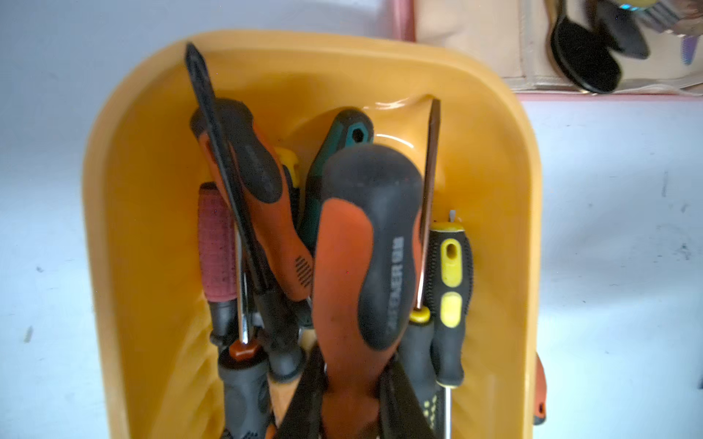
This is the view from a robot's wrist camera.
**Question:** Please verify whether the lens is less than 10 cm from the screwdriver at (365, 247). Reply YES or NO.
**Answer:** YES

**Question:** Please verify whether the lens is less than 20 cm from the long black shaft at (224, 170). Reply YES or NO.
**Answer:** YES

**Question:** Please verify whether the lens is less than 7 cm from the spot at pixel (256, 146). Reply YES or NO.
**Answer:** NO

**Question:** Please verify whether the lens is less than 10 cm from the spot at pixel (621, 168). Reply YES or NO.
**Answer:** NO

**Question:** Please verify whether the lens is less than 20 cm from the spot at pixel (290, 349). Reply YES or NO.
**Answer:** YES

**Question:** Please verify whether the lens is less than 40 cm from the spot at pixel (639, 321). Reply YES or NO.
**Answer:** YES

